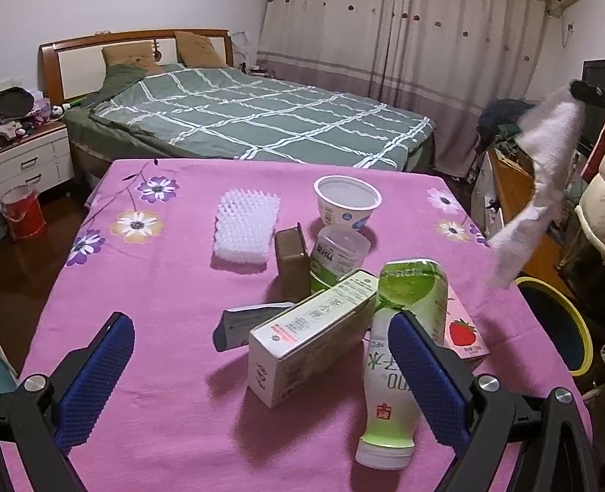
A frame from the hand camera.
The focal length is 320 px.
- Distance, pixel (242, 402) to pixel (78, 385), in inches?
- Around 7.3 inches
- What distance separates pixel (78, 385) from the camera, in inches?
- Around 2.4 inches
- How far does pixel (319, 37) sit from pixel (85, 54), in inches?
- Around 91.4 inches
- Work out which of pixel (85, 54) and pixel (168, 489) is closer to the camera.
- Pixel (168, 489)
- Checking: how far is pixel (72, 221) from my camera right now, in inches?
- Around 57.4 inches
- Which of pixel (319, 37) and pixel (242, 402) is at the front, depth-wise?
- Pixel (242, 402)
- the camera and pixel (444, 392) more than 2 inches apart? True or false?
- True
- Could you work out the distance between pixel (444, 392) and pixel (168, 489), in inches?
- Around 7.7 inches
